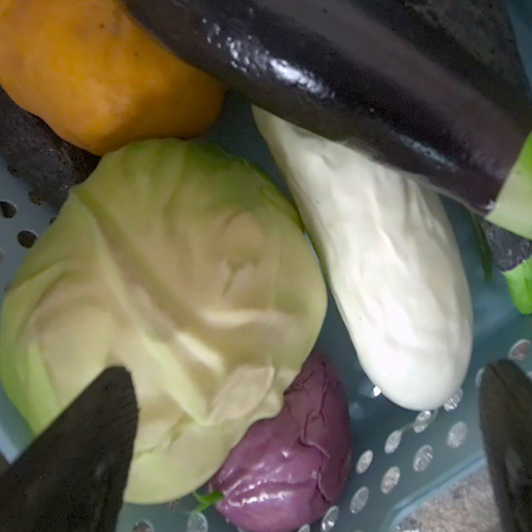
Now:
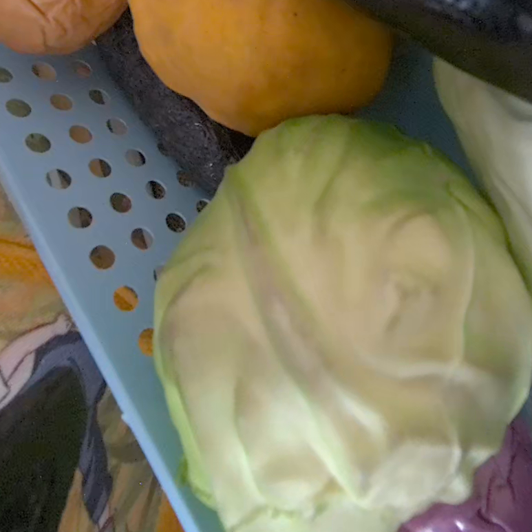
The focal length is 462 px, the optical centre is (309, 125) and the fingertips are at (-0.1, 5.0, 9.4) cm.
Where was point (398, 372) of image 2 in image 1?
[230, 322]
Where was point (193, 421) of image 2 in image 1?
[62, 402]
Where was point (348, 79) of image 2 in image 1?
[182, 109]
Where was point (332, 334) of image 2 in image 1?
[183, 304]
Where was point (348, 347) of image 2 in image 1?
[195, 310]
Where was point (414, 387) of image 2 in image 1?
[242, 331]
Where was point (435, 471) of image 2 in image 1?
[257, 387]
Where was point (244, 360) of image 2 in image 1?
[112, 337]
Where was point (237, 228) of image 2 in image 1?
[99, 235]
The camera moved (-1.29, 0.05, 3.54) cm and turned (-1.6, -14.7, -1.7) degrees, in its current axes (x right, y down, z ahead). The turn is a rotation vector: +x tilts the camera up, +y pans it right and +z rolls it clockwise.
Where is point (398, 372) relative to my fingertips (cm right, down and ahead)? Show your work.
Same point in image 1: (230, 322)
Lens distortion: small
Corrected for the turn = (230, 322) rotated by (1.6, 14.7, 1.7) degrees = (344, 304)
Disparity in y = 304 - 372 = -68 px
Pixels from centre = 304 - 125 = 179 px
Depth = (focal length * move down - pixels from centre * move ahead) / disparity = (462 * 0.05 - 179 * 3.54) / (-68) = (23.1 - 633.66) / (-68) = -610.56 / (-68) = 9.0 cm
Right of the camera: about 1.7 cm
Down from the camera: about 4.5 cm
Offset = (right, down, depth) - fingertips = (1.7, 4.5, 9.0) - (-0.1, 5.0, 9.4) = (1.8, -0.5, -0.4) cm
Between the fingers? yes
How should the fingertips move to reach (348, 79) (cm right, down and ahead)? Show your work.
Same point in image 1: (182, 109)
Lens distortion: small
Corrected for the turn = (182, 109) rotated by (1.6, 14.7, 1.7) degrees = (304, 95)
Disparity in x = 304 - 348 = -44 px
Pixels from centre = 304 - 309 = -5 px
Depth = (focal length * move right - pixels from centre * move ahead) / disparity = (462 * (-1.29) - (-5) * 3.54) / (-44) = (-595.98 - (-17.7)) / (-44) = -578.28 / (-44) = 13.1 cm
Right of the camera = (x - centre x) * depth / focal length = (348 - 309) * 13.1 / 462 = 1.1 cm
Down from the camera = (y - centre y) * depth / focal length = (79 - 125) * 13.1 / 462 = -1.3 cm
Offset = (right, down, depth) - fingertips = (1.1, -1.3, 13.1) - (-0.1, 5.0, 9.4) = (1.2, -6.3, 3.7) cm
Between the fingers? no
